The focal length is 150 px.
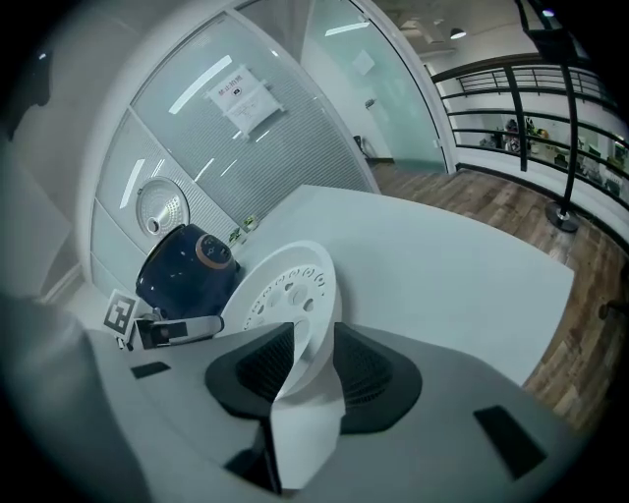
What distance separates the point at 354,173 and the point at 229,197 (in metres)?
1.009

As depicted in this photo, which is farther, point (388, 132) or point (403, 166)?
point (403, 166)

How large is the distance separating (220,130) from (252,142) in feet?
0.844

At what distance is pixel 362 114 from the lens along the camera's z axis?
1649 millimetres

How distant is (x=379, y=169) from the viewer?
219.4 cm

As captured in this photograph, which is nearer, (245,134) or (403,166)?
(245,134)

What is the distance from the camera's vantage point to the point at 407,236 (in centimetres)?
16.5

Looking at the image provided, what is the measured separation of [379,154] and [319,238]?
2.615m

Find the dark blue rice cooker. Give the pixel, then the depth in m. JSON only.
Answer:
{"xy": [181, 271], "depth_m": 0.266}

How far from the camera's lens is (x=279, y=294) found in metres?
0.206

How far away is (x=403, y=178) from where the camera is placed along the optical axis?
5.326ft

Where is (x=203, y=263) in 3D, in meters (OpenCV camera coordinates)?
(-0.261, 0.035, 0.308)

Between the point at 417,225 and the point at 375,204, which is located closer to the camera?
the point at 417,225

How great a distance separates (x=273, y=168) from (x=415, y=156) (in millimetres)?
1718

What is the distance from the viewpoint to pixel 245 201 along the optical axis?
3.530ft

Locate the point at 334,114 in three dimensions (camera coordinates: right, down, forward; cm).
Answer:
(15.4, -96.5, 83.9)

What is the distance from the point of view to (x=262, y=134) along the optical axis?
850 millimetres

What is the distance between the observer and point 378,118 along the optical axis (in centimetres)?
146.9
